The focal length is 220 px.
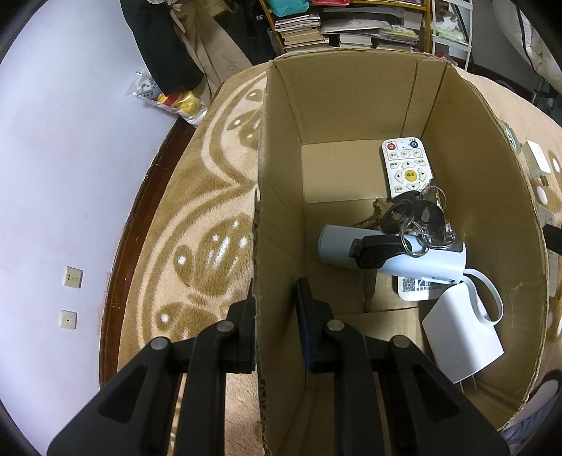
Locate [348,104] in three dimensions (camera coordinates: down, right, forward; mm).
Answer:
(-107, 61, 157)

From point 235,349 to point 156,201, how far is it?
3.662ft

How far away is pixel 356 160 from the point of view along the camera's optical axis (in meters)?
0.20

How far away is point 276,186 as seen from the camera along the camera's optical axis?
0.11 metres

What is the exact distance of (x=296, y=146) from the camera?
190 millimetres

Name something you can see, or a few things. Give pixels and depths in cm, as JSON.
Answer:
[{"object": "flask", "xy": [414, 266], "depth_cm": 11.8}, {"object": "cardboard box", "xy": [278, 218], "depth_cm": 11.0}]

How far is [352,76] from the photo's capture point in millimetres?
129

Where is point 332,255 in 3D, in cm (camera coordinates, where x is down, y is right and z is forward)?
(1.9, 4.0, 15.3)

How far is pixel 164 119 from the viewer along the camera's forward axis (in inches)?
36.53

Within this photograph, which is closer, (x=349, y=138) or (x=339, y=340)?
(x=339, y=340)

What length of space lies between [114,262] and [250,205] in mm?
975

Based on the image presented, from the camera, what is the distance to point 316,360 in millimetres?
64

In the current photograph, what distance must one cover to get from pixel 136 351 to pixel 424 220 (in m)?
0.36

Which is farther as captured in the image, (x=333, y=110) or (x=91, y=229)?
(x=91, y=229)

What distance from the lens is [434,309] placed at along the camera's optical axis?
0.377ft

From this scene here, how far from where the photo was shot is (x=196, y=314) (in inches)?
8.35

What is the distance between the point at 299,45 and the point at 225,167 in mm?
871
